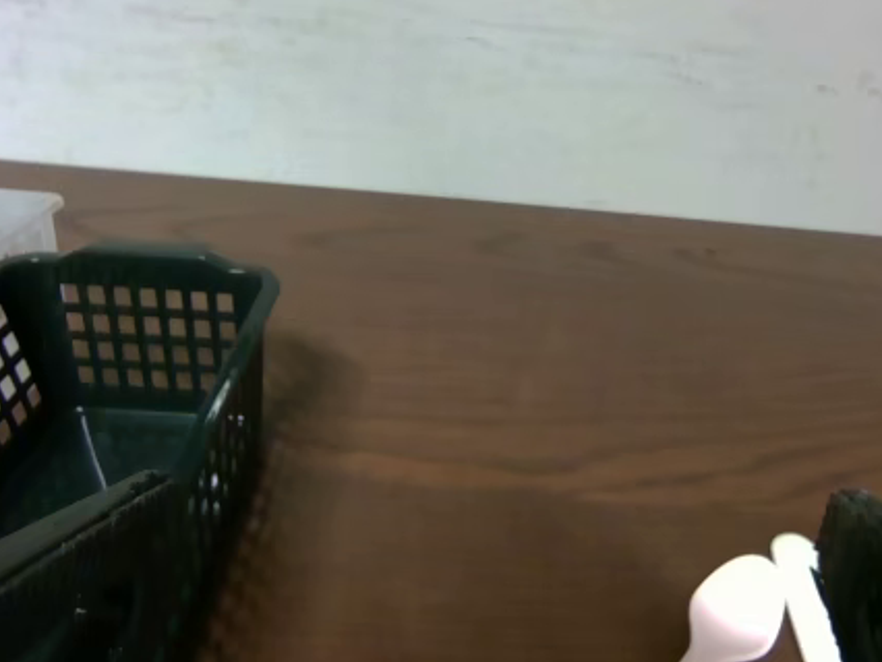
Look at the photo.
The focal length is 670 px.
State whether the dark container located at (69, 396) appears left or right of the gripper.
Left.

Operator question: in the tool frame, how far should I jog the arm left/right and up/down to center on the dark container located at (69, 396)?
21.5 cm left and 11.6 cm down.

